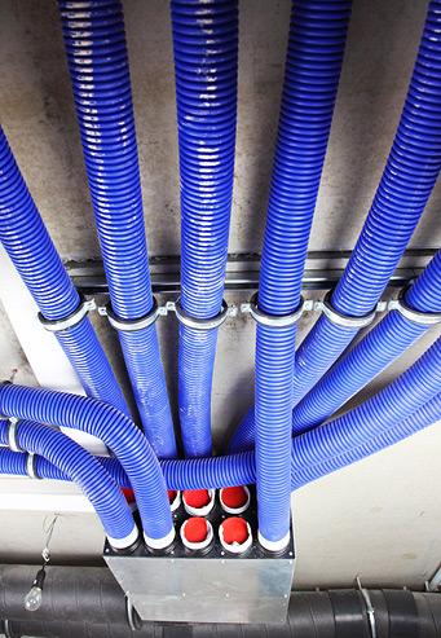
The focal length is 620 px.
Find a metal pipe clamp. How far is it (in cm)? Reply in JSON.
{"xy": [273, 317], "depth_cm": 100.2}
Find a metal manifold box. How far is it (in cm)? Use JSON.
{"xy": [206, 580], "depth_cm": 149.1}
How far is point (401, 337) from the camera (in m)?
1.075
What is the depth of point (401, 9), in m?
0.896
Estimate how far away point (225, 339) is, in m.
1.312
